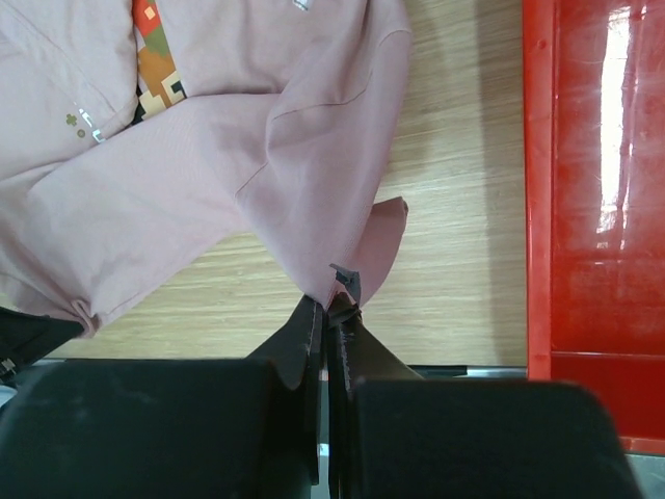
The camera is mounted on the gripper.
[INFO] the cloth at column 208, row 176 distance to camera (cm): 35.8
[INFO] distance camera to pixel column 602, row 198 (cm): 27.2
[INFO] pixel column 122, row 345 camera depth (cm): 49.8
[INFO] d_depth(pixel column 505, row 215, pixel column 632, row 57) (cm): 6.2
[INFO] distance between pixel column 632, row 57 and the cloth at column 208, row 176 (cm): 31.4
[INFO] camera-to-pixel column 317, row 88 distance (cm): 28.8
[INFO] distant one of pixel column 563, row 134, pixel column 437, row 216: pixel column 437, row 216
